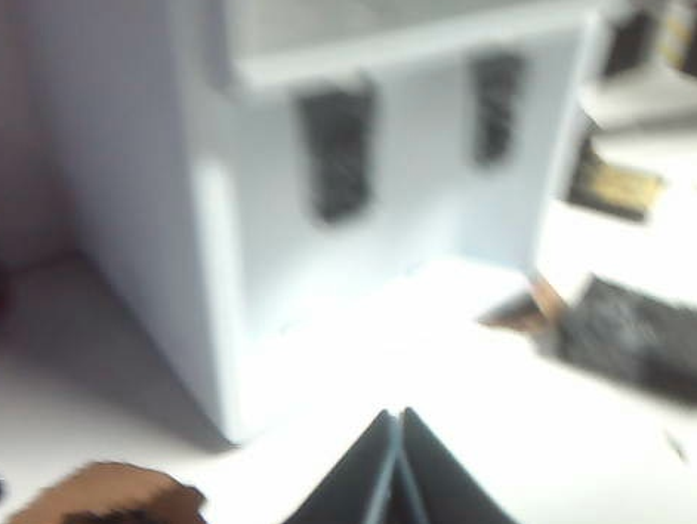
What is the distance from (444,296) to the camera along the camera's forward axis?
46.3cm

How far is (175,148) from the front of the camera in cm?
27.8

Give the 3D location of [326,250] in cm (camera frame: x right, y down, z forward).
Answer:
(-1.3, -0.7, 40.8)

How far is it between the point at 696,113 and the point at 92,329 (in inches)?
26.07

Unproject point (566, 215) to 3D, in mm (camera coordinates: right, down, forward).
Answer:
(189, -41, 572)

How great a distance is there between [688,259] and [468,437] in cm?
25.7

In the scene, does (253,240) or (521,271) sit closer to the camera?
(253,240)

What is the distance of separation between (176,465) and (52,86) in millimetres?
231

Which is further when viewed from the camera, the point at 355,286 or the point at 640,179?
the point at 640,179

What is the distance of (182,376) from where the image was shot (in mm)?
427

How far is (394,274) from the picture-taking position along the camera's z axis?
0.458 meters

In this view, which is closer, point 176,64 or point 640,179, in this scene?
point 176,64

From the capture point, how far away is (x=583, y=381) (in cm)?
41.6

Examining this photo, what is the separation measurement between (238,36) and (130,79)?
0.244ft

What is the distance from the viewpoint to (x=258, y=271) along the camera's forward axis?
0.386 m

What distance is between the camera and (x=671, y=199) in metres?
0.589

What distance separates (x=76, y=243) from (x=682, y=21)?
1459 mm

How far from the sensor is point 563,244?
53.7cm

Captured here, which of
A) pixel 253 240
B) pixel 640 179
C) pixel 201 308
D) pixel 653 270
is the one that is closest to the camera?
pixel 201 308

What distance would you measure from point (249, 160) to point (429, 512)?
25.5 centimetres

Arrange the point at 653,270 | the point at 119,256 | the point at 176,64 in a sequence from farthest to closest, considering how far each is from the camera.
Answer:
the point at 653,270 → the point at 119,256 → the point at 176,64

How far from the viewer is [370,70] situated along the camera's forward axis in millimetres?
276

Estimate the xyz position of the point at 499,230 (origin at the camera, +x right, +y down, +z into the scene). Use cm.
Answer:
(10.5, -2.2, 46.2)
